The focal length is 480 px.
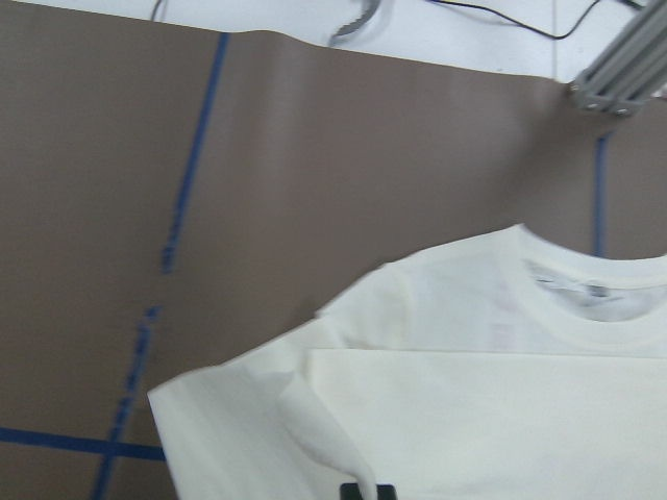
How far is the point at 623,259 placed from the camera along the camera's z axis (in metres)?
0.445

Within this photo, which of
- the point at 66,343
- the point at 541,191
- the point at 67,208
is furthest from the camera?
the point at 541,191

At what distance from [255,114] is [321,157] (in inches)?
3.02

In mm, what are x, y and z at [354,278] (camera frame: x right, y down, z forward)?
(18, 23, 423)

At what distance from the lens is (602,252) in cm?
44.5

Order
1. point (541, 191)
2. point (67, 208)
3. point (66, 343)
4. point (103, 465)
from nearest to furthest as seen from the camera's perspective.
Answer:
point (103, 465), point (66, 343), point (67, 208), point (541, 191)

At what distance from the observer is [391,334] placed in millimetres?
410

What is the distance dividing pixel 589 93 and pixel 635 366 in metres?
0.269

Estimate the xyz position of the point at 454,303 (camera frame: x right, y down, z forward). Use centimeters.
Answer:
(10.5, 4.4, 42.2)

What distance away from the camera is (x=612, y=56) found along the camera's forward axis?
0.450 m

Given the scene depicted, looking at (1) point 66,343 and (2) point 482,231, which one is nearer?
(1) point 66,343

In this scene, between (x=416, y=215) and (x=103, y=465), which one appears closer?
(x=103, y=465)

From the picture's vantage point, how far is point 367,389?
39.2cm

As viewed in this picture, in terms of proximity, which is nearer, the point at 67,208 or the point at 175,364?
the point at 175,364

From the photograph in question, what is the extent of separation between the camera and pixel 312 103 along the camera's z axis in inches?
18.45

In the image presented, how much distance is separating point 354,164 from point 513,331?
0.206 m

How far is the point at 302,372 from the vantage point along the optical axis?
391mm

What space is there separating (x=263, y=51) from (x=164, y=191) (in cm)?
17.3

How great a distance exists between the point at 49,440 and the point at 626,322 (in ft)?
1.600

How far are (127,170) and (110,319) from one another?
0.135m

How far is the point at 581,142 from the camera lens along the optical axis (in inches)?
18.75

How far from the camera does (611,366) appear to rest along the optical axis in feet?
1.364

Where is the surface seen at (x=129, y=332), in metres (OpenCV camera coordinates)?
(-0.168, 0.066, 0.398)
